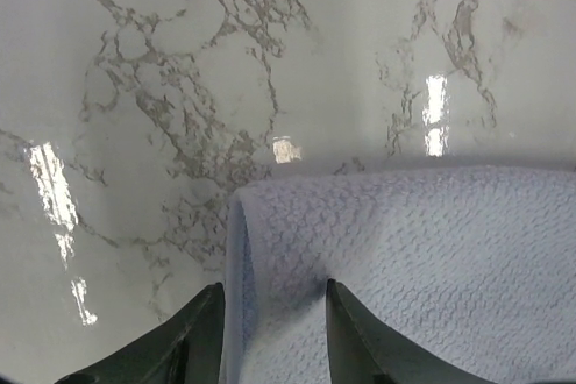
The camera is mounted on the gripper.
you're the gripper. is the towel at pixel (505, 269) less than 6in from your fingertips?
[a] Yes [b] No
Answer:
[a] Yes
